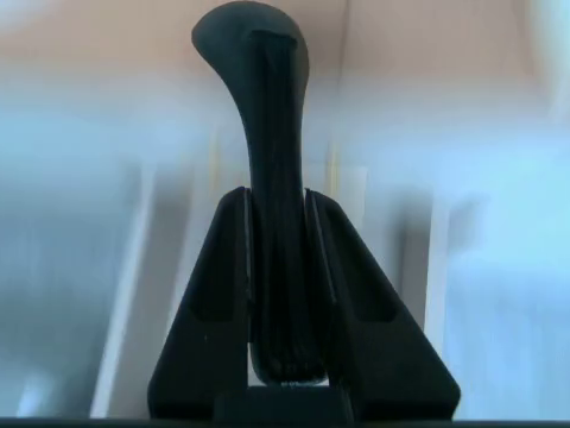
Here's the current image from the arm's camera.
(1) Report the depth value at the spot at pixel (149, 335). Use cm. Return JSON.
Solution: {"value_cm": 47.4}
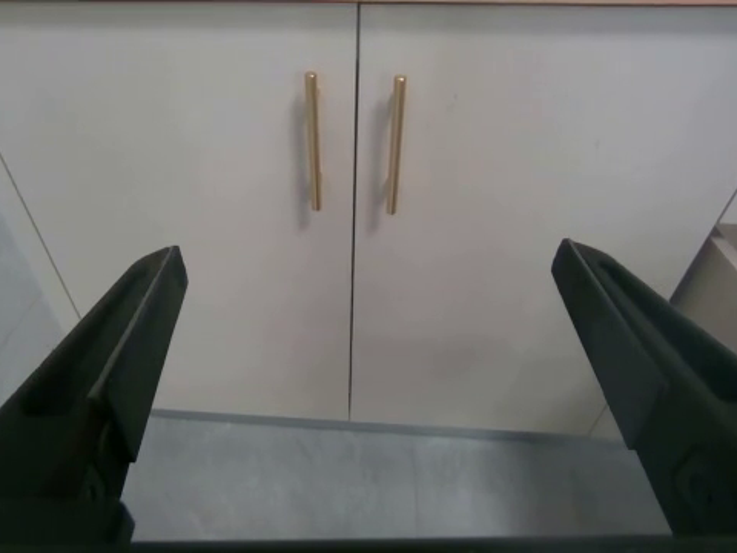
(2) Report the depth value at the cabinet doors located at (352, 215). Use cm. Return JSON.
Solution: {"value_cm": 54.8}
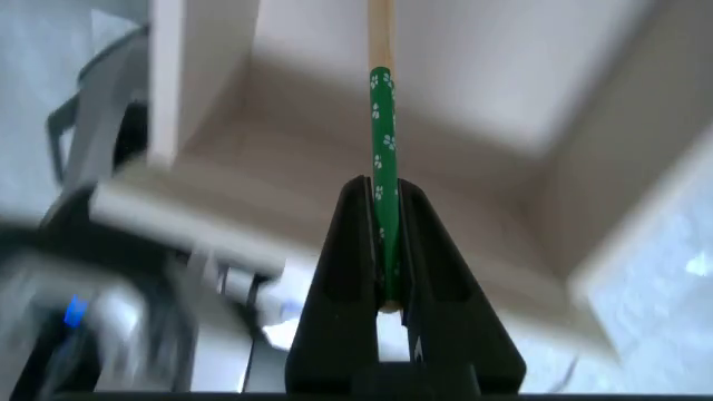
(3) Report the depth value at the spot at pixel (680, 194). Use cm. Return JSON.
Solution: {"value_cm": 23.8}
